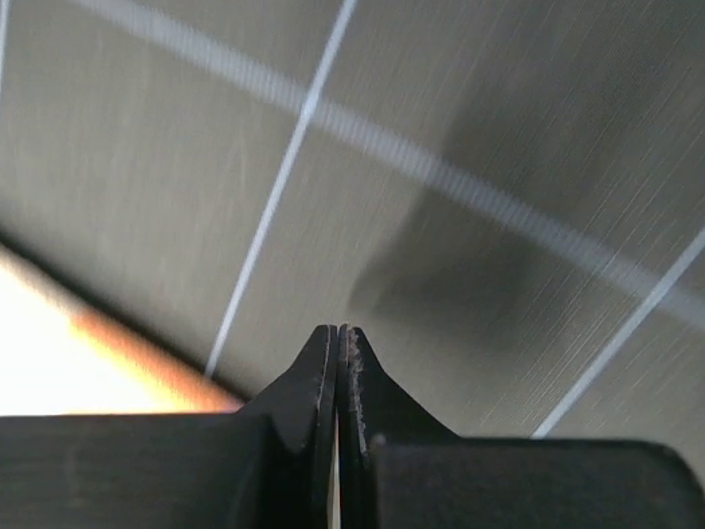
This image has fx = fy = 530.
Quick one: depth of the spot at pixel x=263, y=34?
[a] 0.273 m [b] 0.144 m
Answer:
b
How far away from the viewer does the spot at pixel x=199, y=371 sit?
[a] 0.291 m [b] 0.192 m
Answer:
b
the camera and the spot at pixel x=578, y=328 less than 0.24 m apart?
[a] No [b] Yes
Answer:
b
